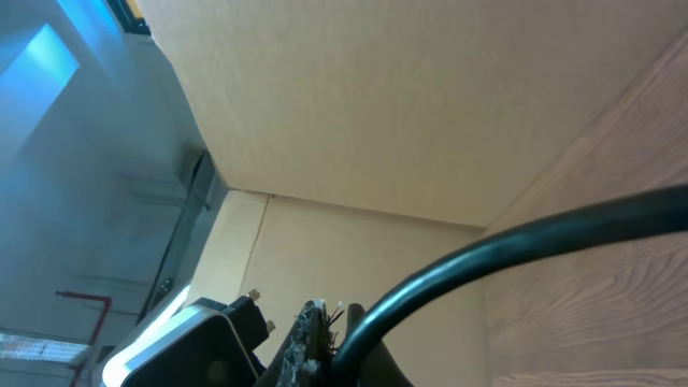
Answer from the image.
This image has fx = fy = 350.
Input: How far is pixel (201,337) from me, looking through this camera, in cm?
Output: About 13.2 cm
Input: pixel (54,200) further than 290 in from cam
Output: No
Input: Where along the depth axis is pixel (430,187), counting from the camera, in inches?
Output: About 32.9 in
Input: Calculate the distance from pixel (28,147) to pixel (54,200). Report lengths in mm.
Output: About 537 mm
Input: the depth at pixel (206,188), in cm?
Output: About 483.1 cm
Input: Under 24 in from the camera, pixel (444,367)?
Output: No
